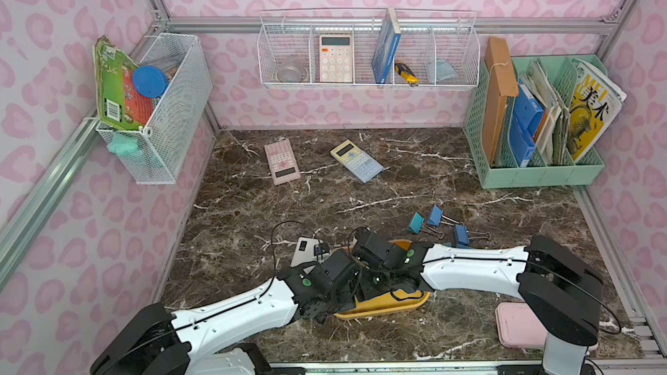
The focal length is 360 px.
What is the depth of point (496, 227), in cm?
99.1
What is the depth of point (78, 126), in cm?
69.0
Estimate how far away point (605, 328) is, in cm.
82.2
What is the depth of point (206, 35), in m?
1.01
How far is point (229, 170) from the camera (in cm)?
113.1
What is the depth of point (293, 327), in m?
0.82
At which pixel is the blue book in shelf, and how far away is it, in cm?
(386, 50), 89.6 cm
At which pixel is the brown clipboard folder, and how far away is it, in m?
(502, 84), 0.851 m
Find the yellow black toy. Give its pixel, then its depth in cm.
(402, 69), 97.5 cm
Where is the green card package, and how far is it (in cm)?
(119, 105), 70.6 cm
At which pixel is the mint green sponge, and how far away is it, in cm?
(121, 142), 64.5 cm
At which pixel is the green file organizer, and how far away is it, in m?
(535, 121), 0.981 m
